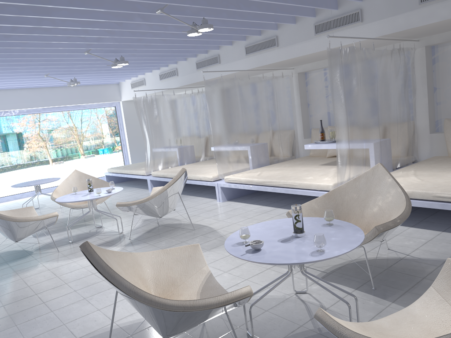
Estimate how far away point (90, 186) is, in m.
4.932
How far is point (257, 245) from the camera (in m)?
2.183
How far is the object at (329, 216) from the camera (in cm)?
249.1
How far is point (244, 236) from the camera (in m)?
2.312
